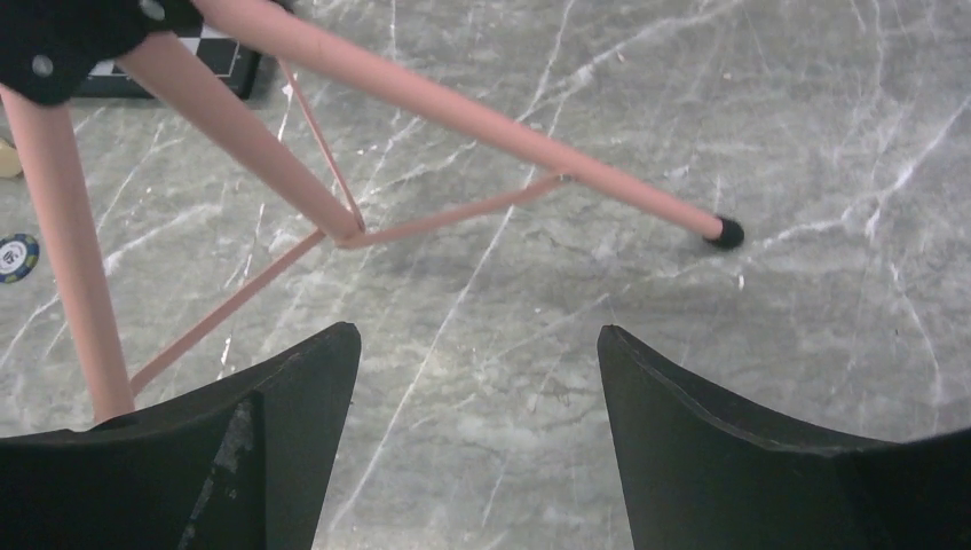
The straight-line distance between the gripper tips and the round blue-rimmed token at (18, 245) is 0.437 meters.
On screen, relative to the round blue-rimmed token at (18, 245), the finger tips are lower.
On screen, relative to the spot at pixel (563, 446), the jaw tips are higher.
